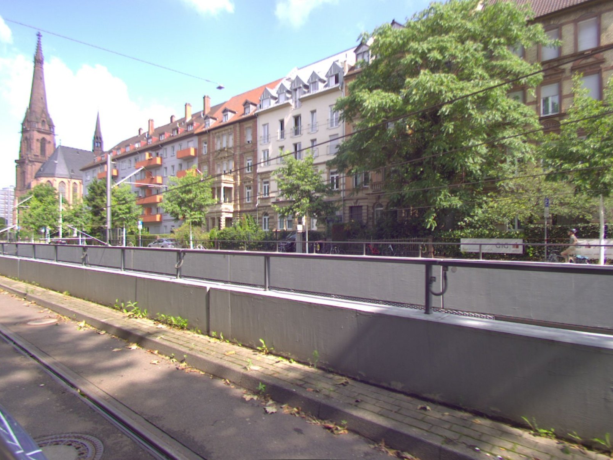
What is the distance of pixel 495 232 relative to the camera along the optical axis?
27.6 m

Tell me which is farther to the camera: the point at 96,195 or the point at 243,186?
the point at 96,195

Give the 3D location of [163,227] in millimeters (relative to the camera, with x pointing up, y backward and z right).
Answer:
(342, -59070, -22165)

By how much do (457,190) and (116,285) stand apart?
850 inches

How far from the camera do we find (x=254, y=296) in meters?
16.5

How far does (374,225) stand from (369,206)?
367cm

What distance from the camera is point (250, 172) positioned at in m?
45.5

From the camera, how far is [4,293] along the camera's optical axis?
10179 millimetres

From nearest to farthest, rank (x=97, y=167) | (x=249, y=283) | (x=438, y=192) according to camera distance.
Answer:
(x=249, y=283) < (x=438, y=192) < (x=97, y=167)

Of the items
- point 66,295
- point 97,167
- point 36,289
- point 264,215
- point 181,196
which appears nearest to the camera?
point 66,295

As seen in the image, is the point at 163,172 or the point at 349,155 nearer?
the point at 349,155

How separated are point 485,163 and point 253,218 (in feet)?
89.8

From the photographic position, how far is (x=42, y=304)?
313 inches

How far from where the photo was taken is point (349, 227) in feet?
96.4

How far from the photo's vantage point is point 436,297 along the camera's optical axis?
36.3ft

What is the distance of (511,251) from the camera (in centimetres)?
2162

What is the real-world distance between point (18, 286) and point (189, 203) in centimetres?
2644

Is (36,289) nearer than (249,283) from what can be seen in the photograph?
Yes

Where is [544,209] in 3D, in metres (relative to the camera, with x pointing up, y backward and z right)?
(1.19, -22.45, 13.98)

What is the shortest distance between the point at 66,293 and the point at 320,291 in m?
7.99

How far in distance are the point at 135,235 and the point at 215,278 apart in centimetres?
4232

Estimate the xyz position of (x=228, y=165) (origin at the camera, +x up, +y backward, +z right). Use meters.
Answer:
(7.99, -48.29, -9.89)

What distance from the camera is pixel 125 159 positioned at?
67.8 meters
